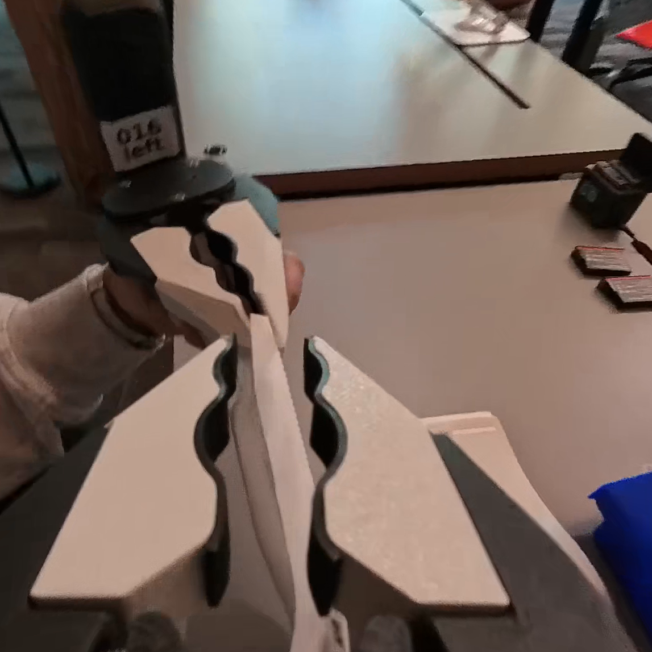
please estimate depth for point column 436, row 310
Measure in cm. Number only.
54
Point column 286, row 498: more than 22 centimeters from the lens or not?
No.
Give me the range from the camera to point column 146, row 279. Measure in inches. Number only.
8
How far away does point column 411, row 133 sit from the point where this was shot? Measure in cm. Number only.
78
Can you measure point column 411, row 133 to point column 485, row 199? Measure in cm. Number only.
17
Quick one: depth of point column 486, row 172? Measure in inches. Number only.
29
